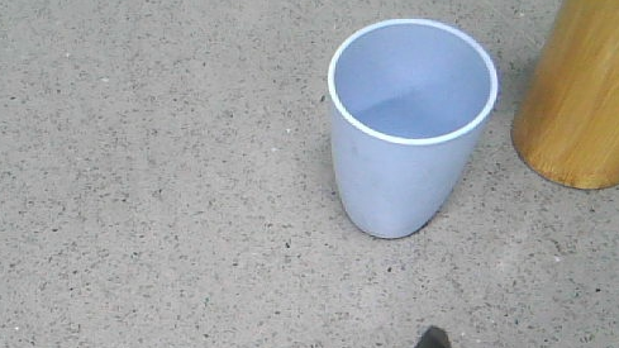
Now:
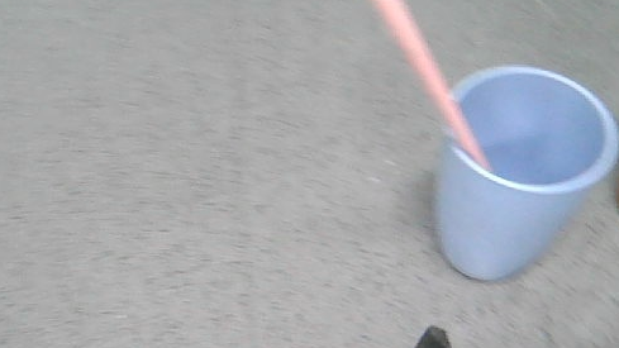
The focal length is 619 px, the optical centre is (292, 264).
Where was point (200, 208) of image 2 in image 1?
[94, 200]
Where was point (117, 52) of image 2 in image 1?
out of view
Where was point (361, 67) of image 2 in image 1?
[249, 34]
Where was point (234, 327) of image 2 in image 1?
[141, 320]
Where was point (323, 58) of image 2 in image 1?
[209, 29]
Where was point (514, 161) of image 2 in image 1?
[404, 114]
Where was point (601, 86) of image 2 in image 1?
[490, 29]
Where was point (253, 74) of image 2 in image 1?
[137, 52]
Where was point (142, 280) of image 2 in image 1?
[38, 284]
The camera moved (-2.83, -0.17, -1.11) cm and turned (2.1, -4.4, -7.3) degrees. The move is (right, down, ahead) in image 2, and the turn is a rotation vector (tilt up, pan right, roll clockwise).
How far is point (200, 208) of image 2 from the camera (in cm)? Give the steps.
Match in image 1: (94, 200)
Lens distortion: small
Corrected for the turn = (94, 200) rotated by (-2.1, 4.4, 7.3) degrees = (154, 203)
Disparity in x = 154 - 200 = -46 px
Pixels from centre = 154 - 292 = -138 px
Depth = (focal length * move right - pixels from centre * move ahead) / disparity = (619 * (-2.83) - (-138) * (-1.11)) / (-46) = (-1751.77 - 153.18) / (-46) = -1904.95 / (-46) = 41.4 cm
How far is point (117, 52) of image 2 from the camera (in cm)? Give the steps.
Match in image 1: out of view, so can't triangulate
Depth by eye ~ 49.7 cm
